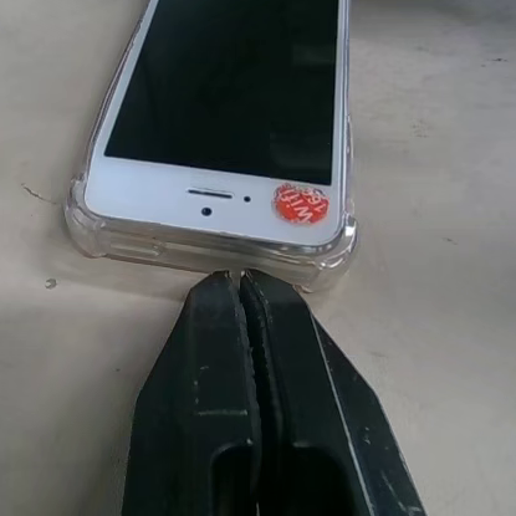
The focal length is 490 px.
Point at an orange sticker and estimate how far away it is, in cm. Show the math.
Pixel: (299, 204)
Edges: (273, 199), (327, 211)
Apparent size = sqrt((327 - 273)^2 + (211 - 199)^2) = 55 px
True size ≈ 1.1 cm
Depth = focal length * true size / apparent size = 490 * 1.1 / 55 = 9.8 cm
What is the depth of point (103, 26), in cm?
14.5
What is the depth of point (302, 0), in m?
0.133
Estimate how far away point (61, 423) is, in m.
0.087
